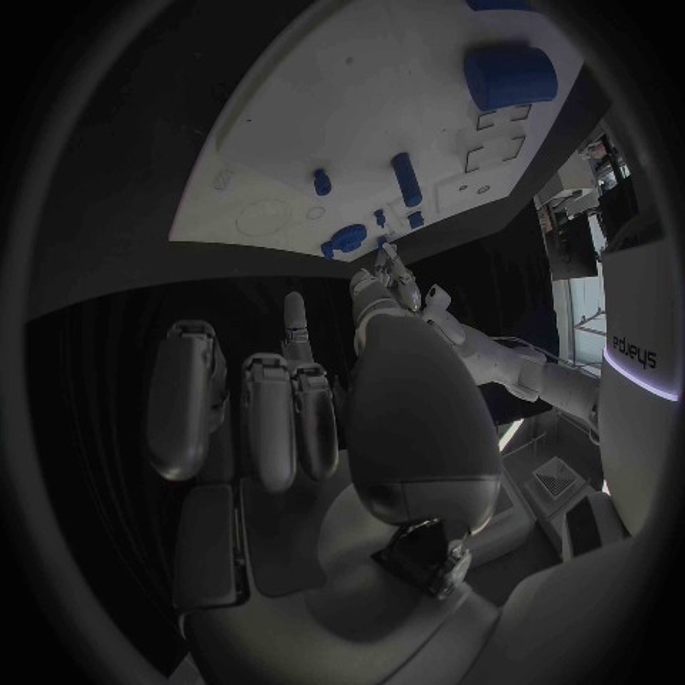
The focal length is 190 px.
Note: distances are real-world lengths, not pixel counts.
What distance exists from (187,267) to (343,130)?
0.778 ft

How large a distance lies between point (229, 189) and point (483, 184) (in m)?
0.324

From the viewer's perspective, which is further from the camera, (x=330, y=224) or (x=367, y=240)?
(x=367, y=240)

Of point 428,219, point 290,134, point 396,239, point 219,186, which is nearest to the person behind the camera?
point 290,134

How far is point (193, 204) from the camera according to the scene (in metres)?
0.118

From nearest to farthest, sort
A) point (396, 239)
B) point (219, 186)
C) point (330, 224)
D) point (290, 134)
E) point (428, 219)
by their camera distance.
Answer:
point (290, 134) → point (219, 186) → point (330, 224) → point (428, 219) → point (396, 239)

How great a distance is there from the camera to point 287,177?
4.88 inches

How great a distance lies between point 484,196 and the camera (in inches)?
9.28

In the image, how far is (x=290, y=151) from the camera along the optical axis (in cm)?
10.2

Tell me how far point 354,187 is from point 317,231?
0.357 ft

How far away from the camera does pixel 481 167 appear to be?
0.533 ft

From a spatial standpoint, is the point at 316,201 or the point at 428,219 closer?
the point at 316,201

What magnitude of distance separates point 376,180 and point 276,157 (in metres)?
0.100

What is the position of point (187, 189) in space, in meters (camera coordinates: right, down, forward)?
(-0.116, -0.095, 0.102)

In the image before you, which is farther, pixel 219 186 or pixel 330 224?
pixel 330 224

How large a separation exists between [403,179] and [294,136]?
92 mm

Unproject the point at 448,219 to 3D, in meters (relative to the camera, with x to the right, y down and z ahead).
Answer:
(0.237, -0.212, 0.341)

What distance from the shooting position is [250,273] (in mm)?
318

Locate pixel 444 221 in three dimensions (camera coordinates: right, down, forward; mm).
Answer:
(233, -212, 353)

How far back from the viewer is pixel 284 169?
11.5 centimetres

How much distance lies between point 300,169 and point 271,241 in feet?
0.450

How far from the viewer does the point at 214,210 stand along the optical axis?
138 millimetres

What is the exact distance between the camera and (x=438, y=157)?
0.494ft
